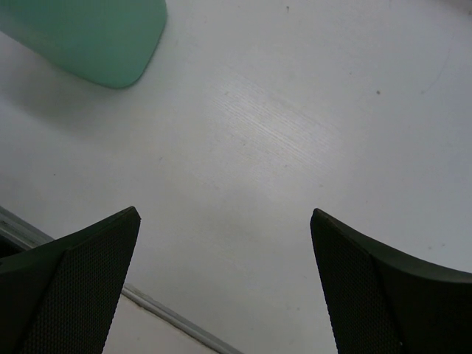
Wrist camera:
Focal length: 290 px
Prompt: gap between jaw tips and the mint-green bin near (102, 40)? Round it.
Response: About 31cm straight-line.

